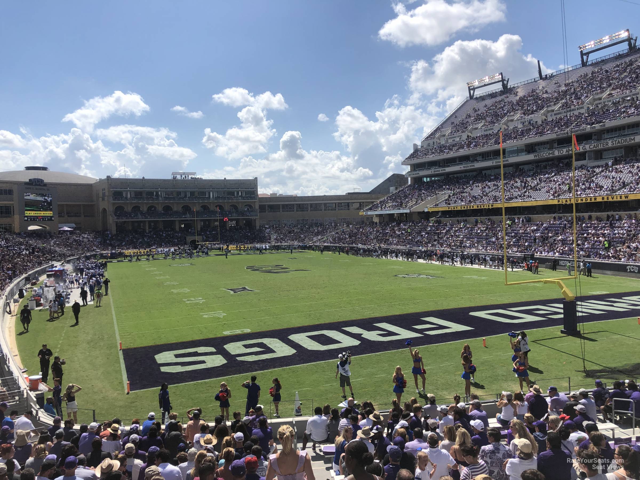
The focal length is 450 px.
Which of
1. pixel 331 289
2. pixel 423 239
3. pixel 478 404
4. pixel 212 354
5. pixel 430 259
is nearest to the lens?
pixel 478 404

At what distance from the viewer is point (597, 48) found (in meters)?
64.5

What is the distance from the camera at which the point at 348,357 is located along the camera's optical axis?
39.4ft

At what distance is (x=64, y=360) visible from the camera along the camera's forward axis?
1377 centimetres

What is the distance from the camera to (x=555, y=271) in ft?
120

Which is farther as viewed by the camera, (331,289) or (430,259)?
(430,259)

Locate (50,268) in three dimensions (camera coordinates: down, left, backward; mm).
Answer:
(2833, 27106, -45031)

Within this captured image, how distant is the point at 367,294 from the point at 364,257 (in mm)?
29652

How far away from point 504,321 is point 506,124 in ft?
176

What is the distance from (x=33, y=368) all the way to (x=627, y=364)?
19076mm

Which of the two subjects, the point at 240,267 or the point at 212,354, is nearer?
the point at 212,354

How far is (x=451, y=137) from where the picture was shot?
75.2 meters

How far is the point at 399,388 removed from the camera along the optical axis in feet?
35.8

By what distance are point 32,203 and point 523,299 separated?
65.9 meters

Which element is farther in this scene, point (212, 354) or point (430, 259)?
point (430, 259)

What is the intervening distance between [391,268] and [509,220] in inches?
804

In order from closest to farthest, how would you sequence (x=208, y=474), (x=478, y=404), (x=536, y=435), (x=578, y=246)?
(x=208, y=474)
(x=536, y=435)
(x=478, y=404)
(x=578, y=246)

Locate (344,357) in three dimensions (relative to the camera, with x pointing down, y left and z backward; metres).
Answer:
(3.14, -0.65, -11.97)

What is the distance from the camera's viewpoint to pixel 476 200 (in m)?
59.2

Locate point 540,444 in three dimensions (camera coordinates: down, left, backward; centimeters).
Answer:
(294, -317, -643)

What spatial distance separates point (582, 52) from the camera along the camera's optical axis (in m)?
65.9

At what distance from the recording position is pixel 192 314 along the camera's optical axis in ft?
75.8

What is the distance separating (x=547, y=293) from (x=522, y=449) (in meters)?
24.0
